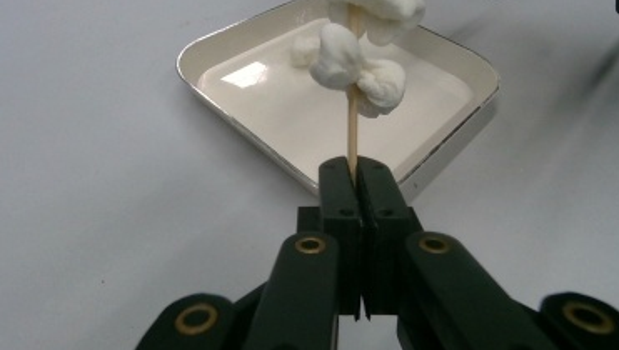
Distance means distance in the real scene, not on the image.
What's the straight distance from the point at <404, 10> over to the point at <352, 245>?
6.6 cm.
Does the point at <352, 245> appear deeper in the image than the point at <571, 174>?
No.
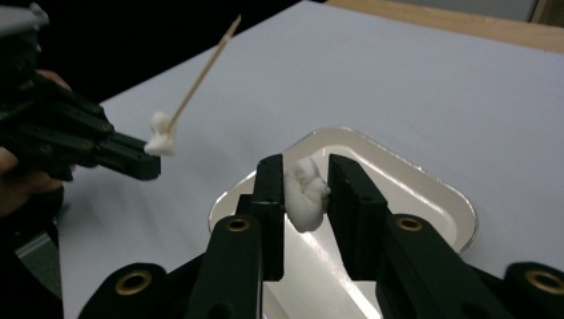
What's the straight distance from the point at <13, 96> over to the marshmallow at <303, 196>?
20.3 cm.
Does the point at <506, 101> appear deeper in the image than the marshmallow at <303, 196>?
Yes.
